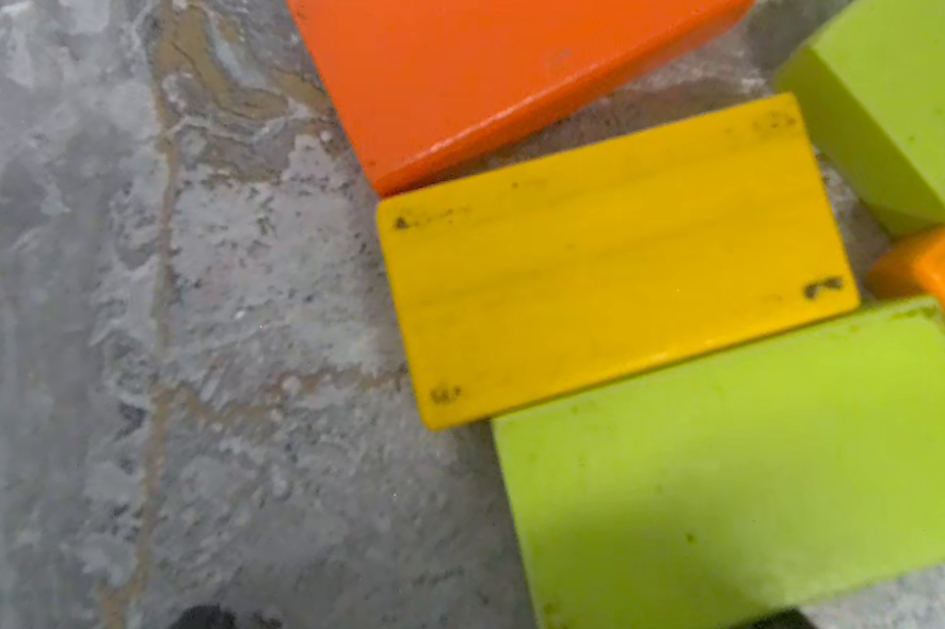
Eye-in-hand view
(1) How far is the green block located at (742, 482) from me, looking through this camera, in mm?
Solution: I'd say 85 mm.
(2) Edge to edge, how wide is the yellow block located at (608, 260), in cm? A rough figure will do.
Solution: Maybe 3 cm.
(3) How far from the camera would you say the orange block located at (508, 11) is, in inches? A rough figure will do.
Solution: About 4 in from the camera.
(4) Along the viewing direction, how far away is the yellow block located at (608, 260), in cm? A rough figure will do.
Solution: 9 cm.
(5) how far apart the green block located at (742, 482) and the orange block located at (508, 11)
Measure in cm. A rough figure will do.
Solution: The distance is about 6 cm.
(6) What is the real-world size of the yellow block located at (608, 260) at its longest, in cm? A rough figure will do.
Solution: That's around 6 cm.
